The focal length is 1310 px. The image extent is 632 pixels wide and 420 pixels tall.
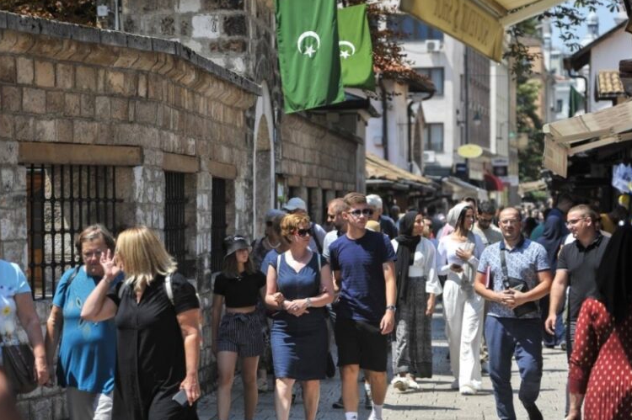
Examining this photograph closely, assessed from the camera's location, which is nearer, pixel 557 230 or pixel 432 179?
pixel 557 230

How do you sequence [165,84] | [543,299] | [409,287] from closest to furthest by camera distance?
[165,84] → [409,287] → [543,299]

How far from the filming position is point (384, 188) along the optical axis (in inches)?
1356

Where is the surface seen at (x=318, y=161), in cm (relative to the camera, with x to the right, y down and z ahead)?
(5, -81, 2189)

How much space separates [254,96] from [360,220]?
16.6 feet

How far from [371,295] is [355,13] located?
586 centimetres

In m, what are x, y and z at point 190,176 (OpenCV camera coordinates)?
(-1.17, -0.31, 12.27)

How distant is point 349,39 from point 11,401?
1230 cm

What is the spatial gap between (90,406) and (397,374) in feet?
18.3

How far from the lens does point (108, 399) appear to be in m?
7.47

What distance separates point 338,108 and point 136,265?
14.9m

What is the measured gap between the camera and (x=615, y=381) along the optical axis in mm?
5532

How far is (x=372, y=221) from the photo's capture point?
43.7 feet

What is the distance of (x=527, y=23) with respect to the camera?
44.8 metres

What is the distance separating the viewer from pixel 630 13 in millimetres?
6522

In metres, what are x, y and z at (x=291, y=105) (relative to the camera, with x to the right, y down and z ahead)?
(-0.25, -1.09, 13.76)

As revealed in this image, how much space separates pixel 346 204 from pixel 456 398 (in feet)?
10.2

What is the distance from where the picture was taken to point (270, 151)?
16390mm

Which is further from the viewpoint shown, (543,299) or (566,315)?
(543,299)

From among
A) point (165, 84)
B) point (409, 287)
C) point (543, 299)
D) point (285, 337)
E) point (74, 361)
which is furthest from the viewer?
point (543, 299)

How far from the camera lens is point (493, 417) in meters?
10.8

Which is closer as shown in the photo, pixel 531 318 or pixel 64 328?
pixel 64 328

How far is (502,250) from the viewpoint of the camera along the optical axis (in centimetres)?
964
